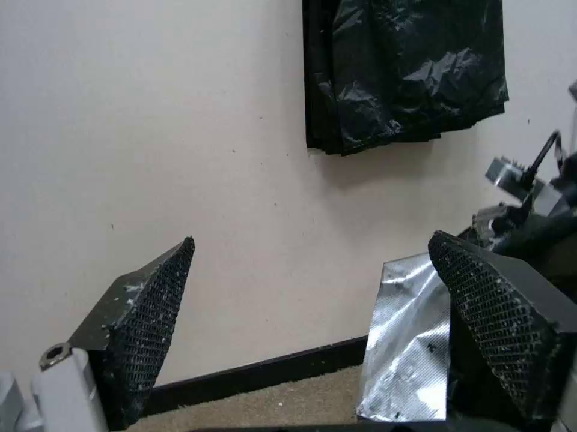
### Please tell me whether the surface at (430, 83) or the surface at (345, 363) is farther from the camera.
surface at (345, 363)

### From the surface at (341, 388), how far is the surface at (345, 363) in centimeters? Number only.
5.4

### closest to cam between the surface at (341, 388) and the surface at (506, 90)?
surface at (506, 90)

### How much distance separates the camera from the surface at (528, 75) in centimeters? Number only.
61.3

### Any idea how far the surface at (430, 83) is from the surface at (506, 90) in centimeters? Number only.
14.0

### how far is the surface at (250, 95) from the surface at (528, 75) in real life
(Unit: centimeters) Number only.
58.6

